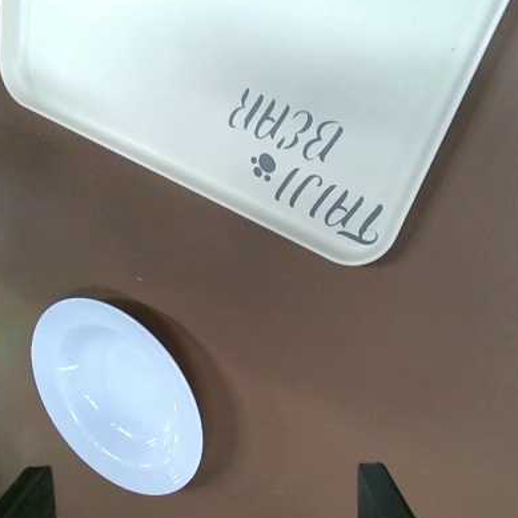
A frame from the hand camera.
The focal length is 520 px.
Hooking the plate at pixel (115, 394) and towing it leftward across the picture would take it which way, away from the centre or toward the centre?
away from the centre
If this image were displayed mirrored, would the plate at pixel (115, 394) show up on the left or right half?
right
